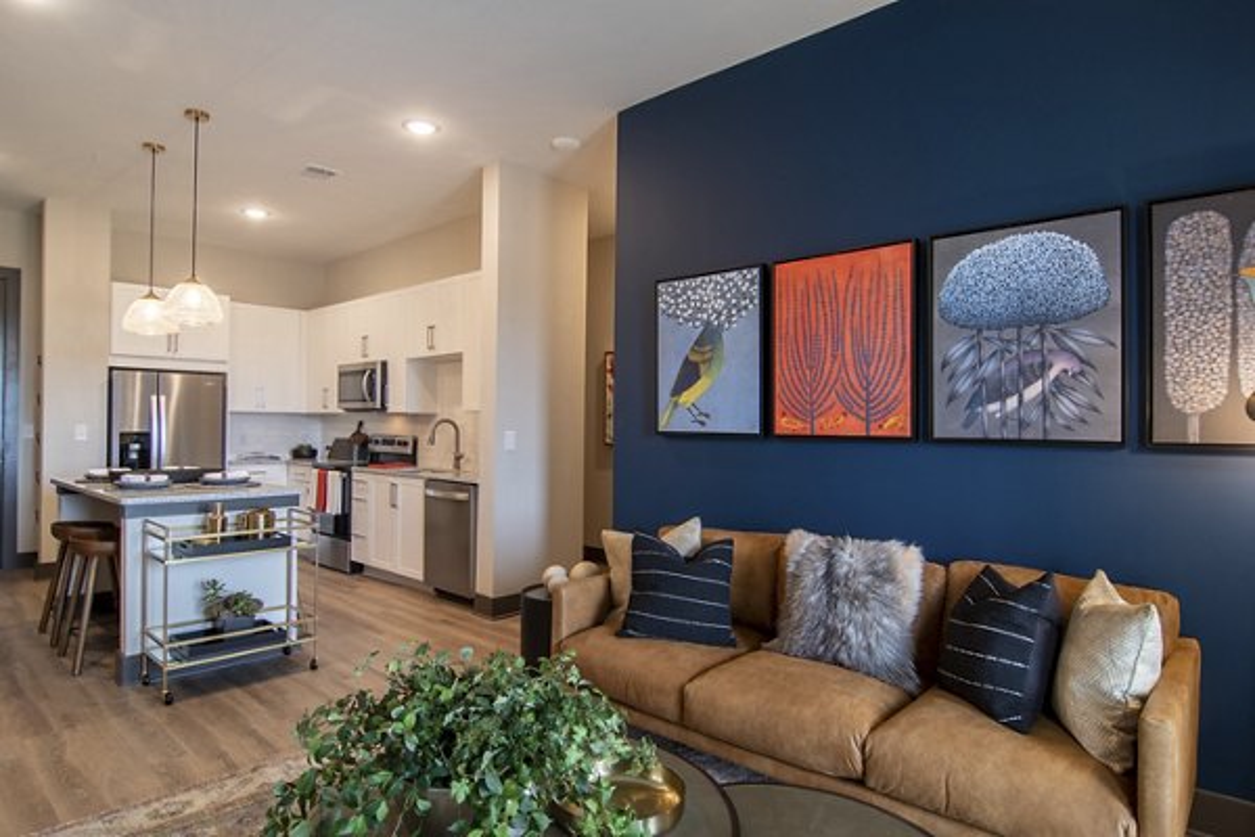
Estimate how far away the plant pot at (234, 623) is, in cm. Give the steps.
Endpoints: (213, 625), (256, 618)
True size ≈ 23.4 cm
Size in the image = sqrt((256 - 213)^2 + (625 - 618)^2) = 44 px
Focal length ≈ 720 px
Depth = focal length * true size / size in the image = 720 * 23.4 / 44 = 382.9 cm
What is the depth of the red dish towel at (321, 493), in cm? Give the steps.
Endpoints: (322, 468), (320, 512)
True size ≈ 39.4 cm
Size in the image = sqrt((322 - 320)^2 + (512 - 468)^2) = 44 px
Depth = focal length * true size / size in the image = 720 * 39.4 / 44 = 644.7 cm
